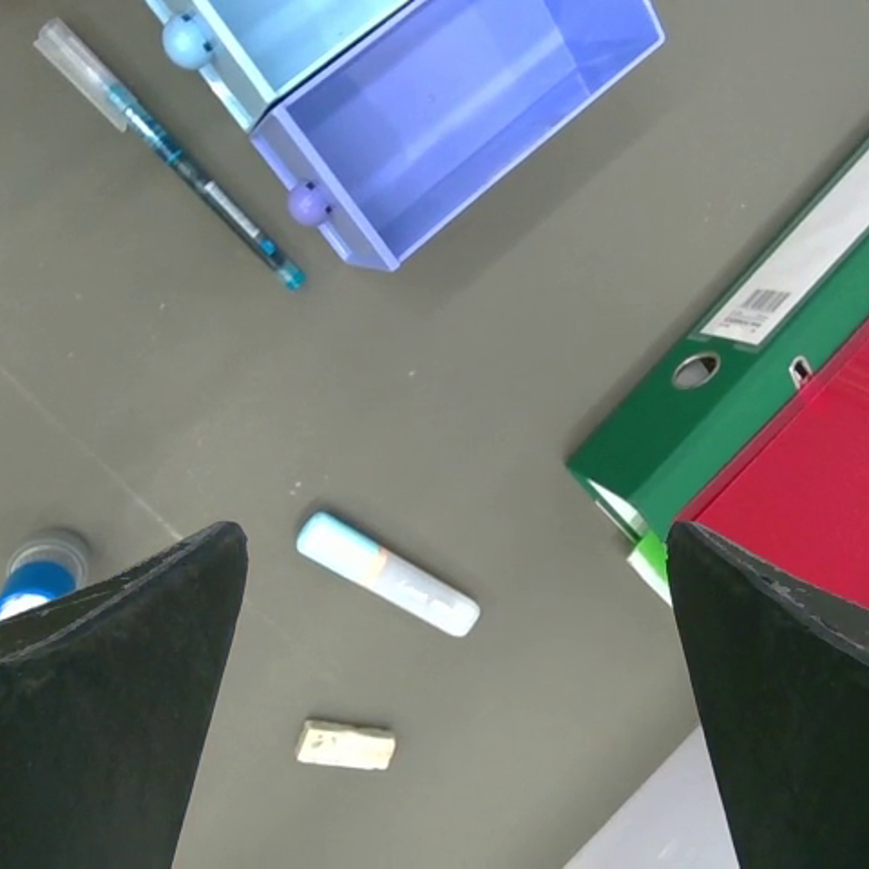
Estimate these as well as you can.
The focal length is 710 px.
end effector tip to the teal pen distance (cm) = 28.7
